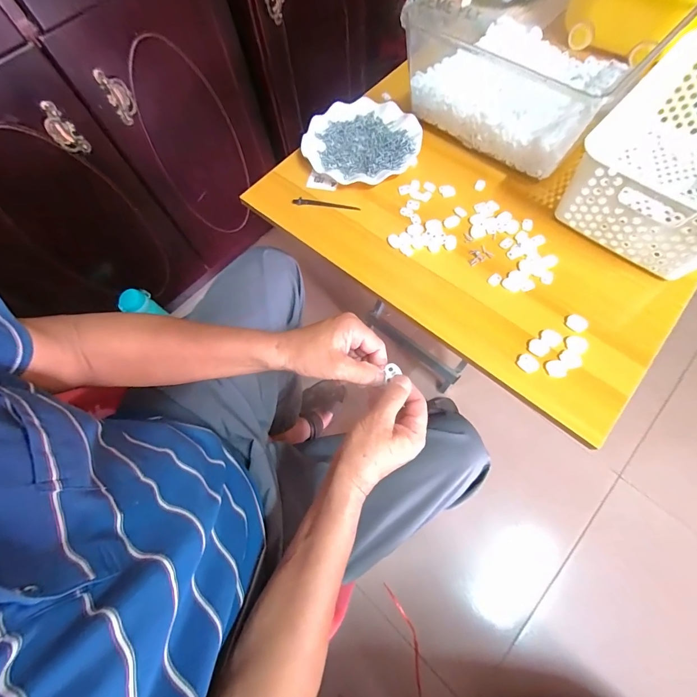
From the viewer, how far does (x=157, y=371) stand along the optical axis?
0.373 meters

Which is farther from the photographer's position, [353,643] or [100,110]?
[353,643]

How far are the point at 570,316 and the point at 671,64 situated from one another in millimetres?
419

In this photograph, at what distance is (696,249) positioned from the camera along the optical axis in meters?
0.385

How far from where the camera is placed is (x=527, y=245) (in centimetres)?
47.8

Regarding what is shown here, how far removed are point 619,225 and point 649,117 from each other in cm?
28.2

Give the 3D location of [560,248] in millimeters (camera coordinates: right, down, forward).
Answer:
(294, -139, 473)

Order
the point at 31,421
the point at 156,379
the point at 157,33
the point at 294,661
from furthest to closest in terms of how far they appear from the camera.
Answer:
the point at 157,33 → the point at 156,379 → the point at 294,661 → the point at 31,421

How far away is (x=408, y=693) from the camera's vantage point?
0.685 meters

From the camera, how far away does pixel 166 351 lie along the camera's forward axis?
0.363m

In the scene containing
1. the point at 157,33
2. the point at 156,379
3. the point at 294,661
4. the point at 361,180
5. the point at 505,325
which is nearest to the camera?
the point at 294,661

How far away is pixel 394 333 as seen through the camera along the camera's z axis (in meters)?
0.926

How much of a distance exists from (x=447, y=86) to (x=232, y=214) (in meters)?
0.613

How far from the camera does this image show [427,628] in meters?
0.746

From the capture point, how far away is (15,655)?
0.512 ft

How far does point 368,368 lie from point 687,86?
0.637 meters

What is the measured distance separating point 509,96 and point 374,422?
1.969 feet

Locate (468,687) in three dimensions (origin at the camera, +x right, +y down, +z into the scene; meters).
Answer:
(0.246, 0.691, 0.695)

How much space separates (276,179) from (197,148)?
0.363 metres

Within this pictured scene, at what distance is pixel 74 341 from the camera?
0.329m

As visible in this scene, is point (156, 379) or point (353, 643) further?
point (353, 643)

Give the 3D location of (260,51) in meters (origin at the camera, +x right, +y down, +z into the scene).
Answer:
(-0.187, -0.633, 0.726)
